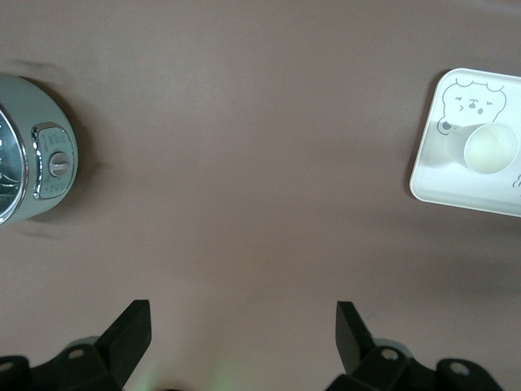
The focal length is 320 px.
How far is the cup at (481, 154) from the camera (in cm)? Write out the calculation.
Real size ~ 7.1 cm
Opposite edges: (481, 124), (481, 173)
Size in pixels = 173 - 124 = 49 px
Distance from the camera = focal length * real size / size in pixels = 320 * 7.1 / 49 = 46.4 cm
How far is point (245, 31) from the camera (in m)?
0.51
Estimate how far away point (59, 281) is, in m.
0.64
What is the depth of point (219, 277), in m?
0.62
